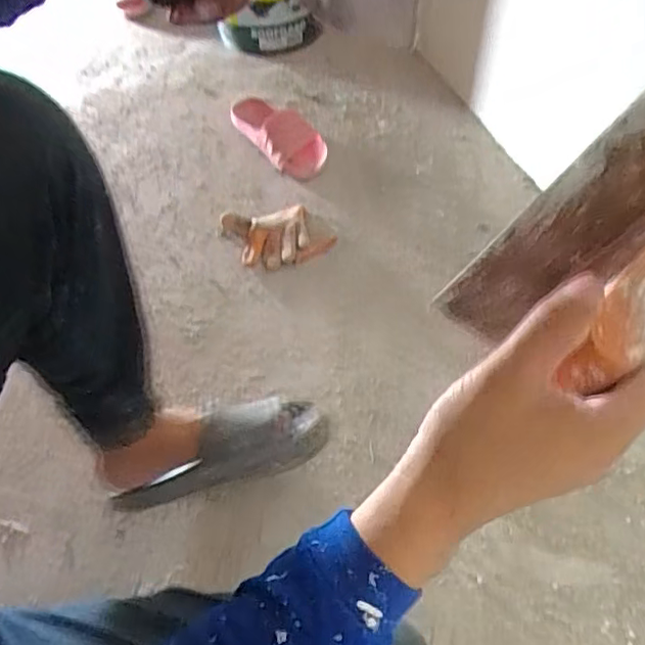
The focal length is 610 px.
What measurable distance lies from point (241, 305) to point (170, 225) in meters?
0.23

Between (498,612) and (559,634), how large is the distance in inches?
2.51

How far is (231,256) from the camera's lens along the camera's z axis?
1.01 metres

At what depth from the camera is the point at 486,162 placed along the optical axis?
110.4cm

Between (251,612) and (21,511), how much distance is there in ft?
2.06

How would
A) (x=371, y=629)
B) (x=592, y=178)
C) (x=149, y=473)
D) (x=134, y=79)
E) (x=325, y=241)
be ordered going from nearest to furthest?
1. (x=371, y=629)
2. (x=592, y=178)
3. (x=149, y=473)
4. (x=325, y=241)
5. (x=134, y=79)

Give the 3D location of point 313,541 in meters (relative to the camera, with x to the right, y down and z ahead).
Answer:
(-0.004, 0.100, 0.276)

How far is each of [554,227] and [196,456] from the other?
51.6 centimetres

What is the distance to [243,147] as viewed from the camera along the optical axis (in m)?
1.20

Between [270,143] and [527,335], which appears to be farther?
[270,143]

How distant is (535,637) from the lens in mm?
631

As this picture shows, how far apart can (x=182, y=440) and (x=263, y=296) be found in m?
0.32

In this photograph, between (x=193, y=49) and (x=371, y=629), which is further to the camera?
(x=193, y=49)

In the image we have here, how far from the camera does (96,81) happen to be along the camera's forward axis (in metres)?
1.38

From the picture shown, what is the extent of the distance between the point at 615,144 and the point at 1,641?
0.44m

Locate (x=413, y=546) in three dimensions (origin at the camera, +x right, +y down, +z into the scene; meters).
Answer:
(0.038, 0.092, 0.249)

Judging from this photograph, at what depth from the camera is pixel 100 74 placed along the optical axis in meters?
1.39

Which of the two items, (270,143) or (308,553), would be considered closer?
(308,553)

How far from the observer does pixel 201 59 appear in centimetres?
140.5

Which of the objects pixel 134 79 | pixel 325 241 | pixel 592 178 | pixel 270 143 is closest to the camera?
pixel 592 178

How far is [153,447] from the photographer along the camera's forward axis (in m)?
0.70

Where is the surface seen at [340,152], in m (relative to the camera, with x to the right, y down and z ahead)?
(0.034, -0.315, 1.135)

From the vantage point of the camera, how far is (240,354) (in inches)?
34.91
